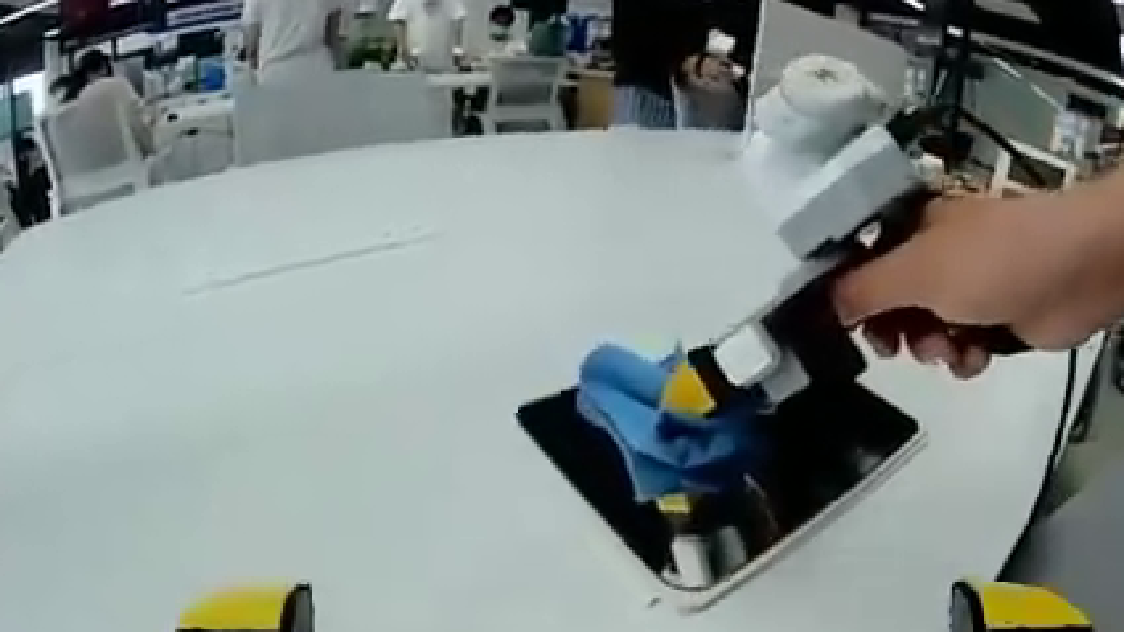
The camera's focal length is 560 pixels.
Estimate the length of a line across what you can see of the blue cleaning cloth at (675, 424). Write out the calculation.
Physical size ~ 10.2 cm
Opposite edges: (624, 349), (719, 489)
Size in the image = sqrt((719 - 624)**2 + (489 - 349)**2) = 169 px
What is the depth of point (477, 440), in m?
0.324
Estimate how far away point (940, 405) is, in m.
0.399
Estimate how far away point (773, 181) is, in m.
0.229
